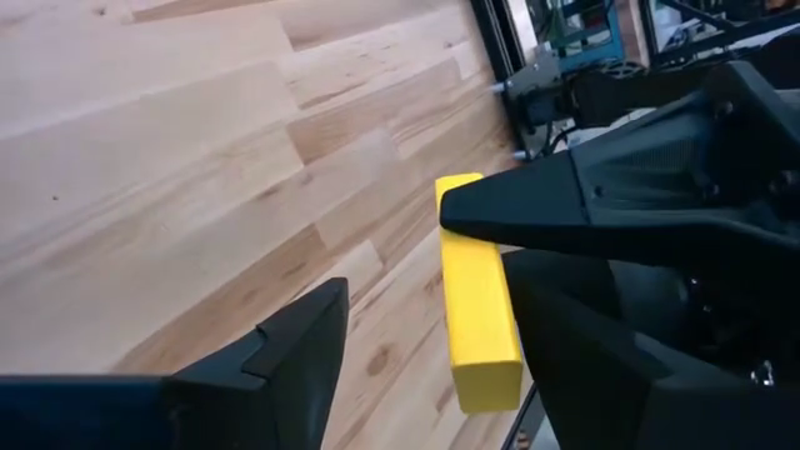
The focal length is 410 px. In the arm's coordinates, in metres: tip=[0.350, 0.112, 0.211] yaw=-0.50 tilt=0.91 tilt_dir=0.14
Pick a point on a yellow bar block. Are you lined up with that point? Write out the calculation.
Yellow bar block: pixel (481, 326)
Spot straight below the gripper: (440, 299)
Gap right in the picture ≈ -0.008 m (measured in the arm's xy plane; from this camera angle, the point appears right of the landing spot)
Gap up in the picture ≈ -0.006 m
Picture right, in the arm's axes = (cos(yaw), sin(yaw)) = (cos(-0.50), sin(-0.50)) = (0.878, -0.479)
Picture up, in the arm's axes = (-sin(yaw), cos(yaw)) = (0.479, 0.878)
Move = gap right · picture right + gap up · picture up = -0.008 · (0.878, -0.479) + (-0.006) · (0.479, 0.878) = (-0.010, -0.001) m
Target = tip + move = (0.350, 0.112) + (-0.010, -0.001) = (0.340, 0.111) m
Length of the move = √((-0.010)² + (-0.001)²) = 0.010 m
Lined up (within 0.02 m)? 0.010 < 0.02, so yes
